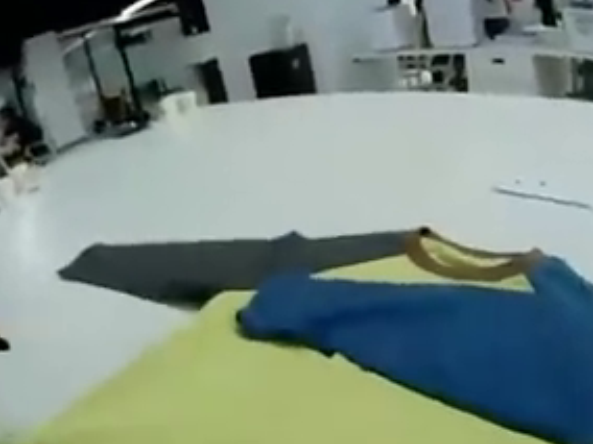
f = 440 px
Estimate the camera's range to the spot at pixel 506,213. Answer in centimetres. It's about 45.4cm away.
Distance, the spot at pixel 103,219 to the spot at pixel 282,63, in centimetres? Roughly 228.8cm.
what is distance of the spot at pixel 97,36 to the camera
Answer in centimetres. That's 602.1cm.
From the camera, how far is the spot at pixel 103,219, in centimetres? Depth: 72.8cm.
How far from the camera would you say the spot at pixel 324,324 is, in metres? 0.336m from the camera.
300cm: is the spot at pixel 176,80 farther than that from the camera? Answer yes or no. yes
